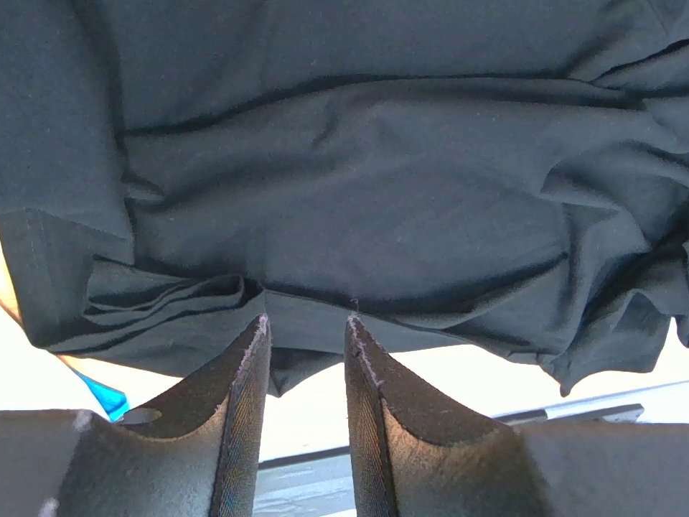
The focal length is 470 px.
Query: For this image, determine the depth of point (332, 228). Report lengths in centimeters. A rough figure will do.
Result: Close to 32 cm.
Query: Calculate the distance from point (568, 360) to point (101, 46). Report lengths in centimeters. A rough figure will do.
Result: Around 48 cm.
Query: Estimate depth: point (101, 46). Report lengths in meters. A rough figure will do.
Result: Around 0.21 m.
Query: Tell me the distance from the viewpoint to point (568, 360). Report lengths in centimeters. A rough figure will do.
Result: It's about 49 cm away.
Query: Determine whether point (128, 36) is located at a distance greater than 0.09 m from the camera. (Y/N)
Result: Y
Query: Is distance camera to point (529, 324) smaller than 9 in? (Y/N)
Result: N
